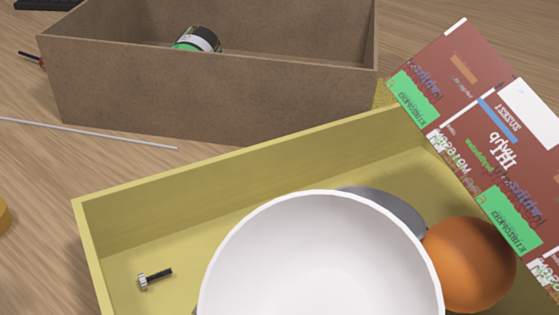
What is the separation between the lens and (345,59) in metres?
0.738

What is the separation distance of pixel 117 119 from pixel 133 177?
9.8cm

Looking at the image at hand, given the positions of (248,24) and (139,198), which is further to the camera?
(248,24)

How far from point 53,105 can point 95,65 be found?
0.459 ft

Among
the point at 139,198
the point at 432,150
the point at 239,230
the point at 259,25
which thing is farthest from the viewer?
the point at 259,25

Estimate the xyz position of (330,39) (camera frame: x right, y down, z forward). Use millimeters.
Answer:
(81, -187, 722)

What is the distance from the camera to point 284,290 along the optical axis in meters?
0.312

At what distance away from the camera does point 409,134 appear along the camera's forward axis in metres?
0.539

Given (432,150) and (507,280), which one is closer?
(507,280)

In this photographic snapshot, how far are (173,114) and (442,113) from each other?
331 millimetres

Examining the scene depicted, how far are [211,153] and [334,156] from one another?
150 mm

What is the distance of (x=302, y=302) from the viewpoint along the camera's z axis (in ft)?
1.001

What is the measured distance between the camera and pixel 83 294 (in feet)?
1.270

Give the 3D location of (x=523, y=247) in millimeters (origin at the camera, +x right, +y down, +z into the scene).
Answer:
(152, 56, 284)

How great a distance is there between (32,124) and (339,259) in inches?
18.03

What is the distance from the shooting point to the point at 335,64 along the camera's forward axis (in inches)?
28.84

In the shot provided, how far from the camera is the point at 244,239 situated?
304 mm

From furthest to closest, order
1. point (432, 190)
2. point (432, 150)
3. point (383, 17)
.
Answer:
point (383, 17) → point (432, 150) → point (432, 190)

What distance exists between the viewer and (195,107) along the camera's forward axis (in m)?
0.532

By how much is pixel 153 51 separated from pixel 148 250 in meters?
0.215

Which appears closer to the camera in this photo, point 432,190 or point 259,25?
point 432,190

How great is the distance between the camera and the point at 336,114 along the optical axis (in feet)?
1.656

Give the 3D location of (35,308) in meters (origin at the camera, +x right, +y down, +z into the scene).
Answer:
(-0.201, 0.124, 0.375)
